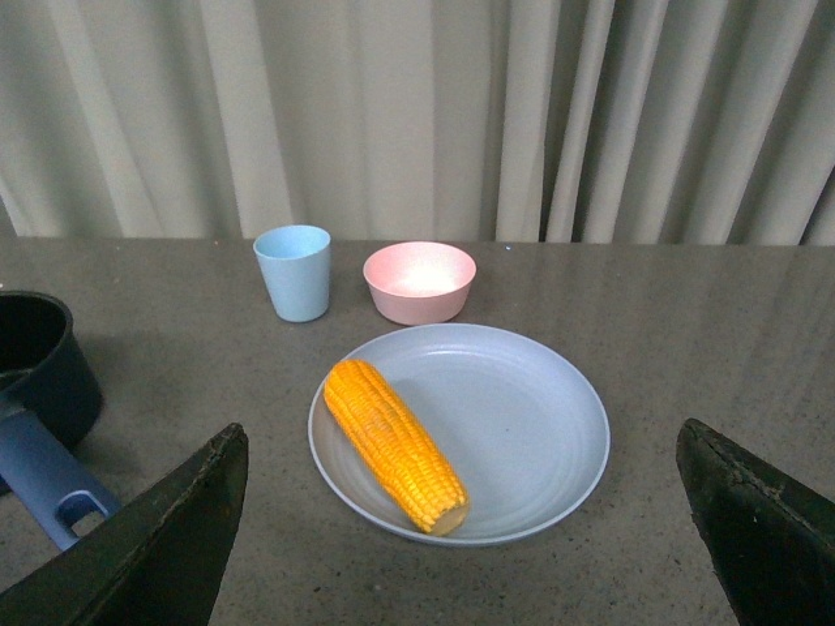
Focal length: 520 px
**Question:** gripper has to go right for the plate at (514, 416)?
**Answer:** yep

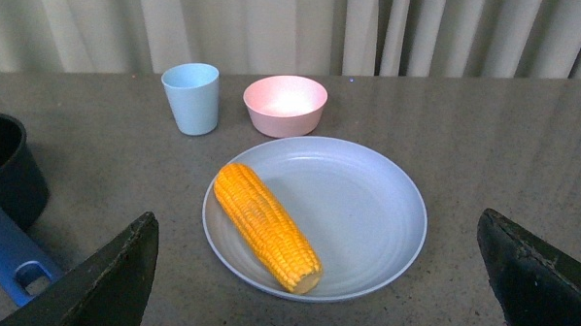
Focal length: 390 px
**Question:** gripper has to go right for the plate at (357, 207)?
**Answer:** yep

